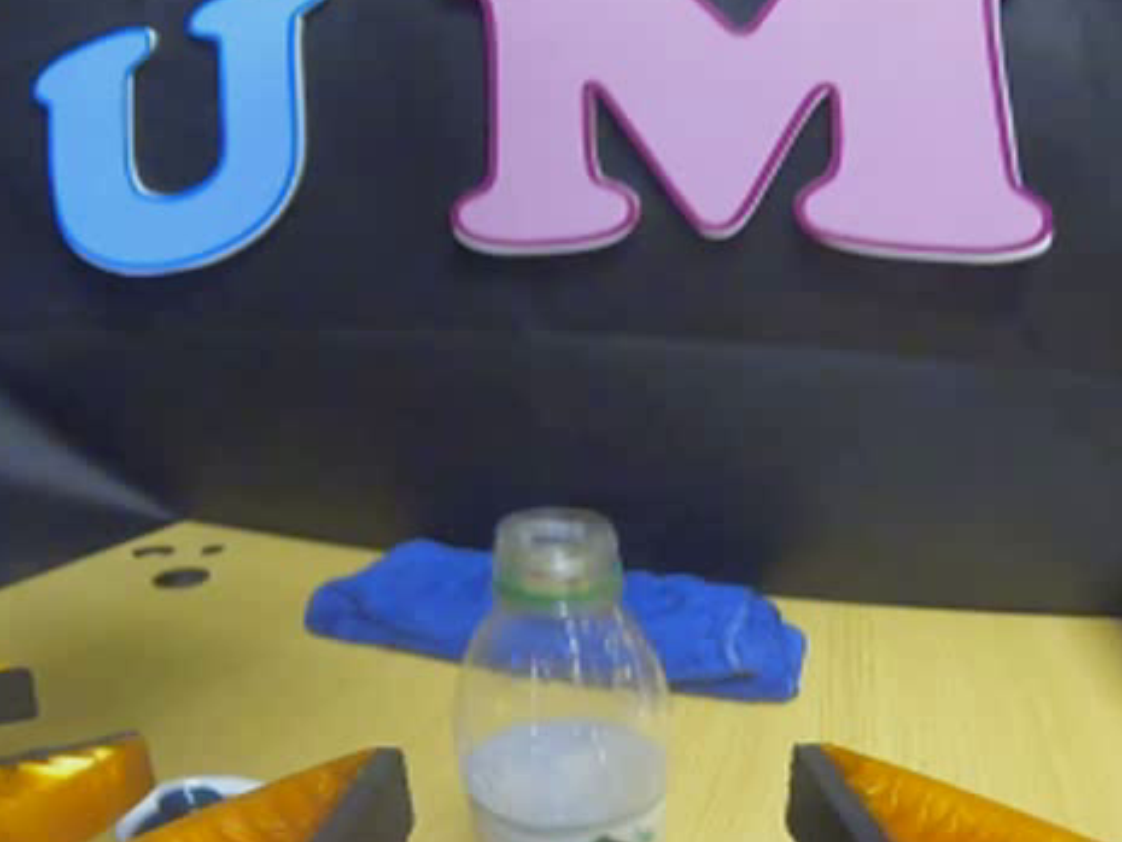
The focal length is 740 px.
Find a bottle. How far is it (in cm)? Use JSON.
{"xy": [561, 674], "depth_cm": 19.1}
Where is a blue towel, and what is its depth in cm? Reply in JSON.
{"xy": [401, 606], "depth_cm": 52.1}
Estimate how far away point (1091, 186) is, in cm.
33.5
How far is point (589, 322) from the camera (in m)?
0.498
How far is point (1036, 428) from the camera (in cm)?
45.4
